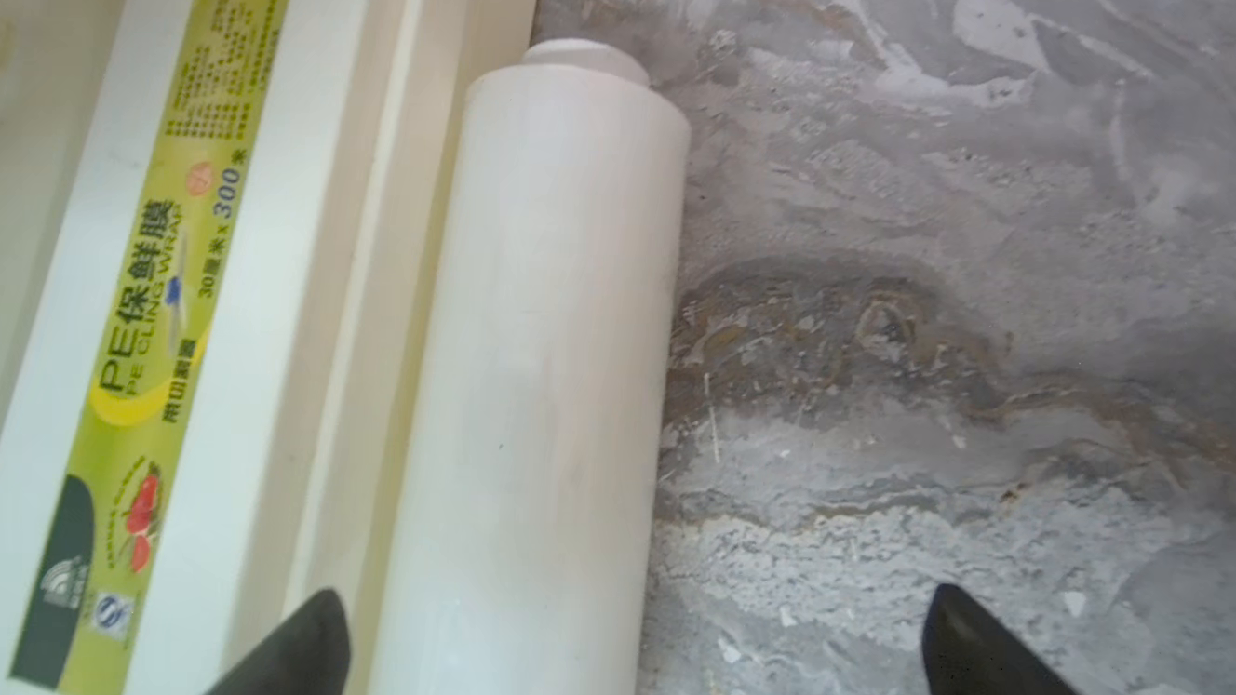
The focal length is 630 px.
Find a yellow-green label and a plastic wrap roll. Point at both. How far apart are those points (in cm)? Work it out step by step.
Yellow-green label: pixel (85, 612), depth ≈ 13.6 cm
Plastic wrap roll: pixel (501, 693), depth ≈ 13.6 cm
Difference in the image plane ≈ 9.2 cm
Depth difference = 13.6 - 13.6 = 0.0 cm
Straight-line distance = √(difference in the image plane² + depth difference²) = √(9.2² + 0.0²) = 9.2 cm
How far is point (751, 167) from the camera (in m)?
0.215
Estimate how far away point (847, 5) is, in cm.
21.9
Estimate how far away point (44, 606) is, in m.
0.139
